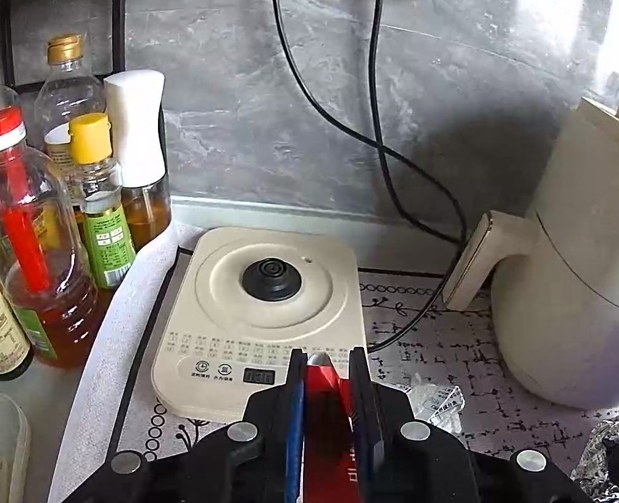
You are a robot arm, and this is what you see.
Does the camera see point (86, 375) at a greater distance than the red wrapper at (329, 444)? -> Yes
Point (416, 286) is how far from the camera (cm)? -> 42.1 centimetres
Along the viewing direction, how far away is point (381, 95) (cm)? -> 34.7 centimetres
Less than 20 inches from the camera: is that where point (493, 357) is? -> Yes
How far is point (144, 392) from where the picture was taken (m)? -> 0.277 metres
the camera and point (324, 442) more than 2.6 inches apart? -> Yes
